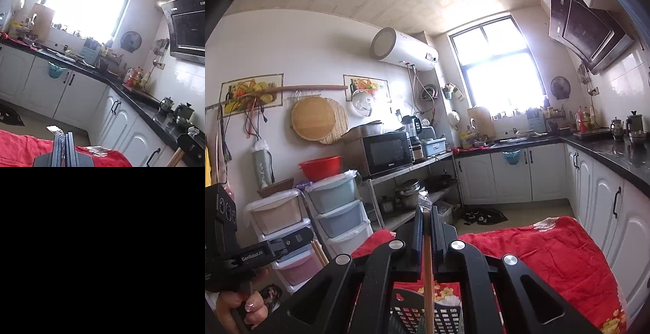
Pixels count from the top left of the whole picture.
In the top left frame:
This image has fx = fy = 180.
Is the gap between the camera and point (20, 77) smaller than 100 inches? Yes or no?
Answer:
Yes
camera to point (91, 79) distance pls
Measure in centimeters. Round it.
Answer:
Approximately 193 centimeters
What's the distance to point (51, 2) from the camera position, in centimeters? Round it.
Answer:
Approximately 227 centimeters
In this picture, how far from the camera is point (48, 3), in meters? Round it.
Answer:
Approximately 2.26 meters
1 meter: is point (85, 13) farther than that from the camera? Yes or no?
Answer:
Yes
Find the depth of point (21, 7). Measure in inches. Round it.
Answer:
Approximately 76 inches
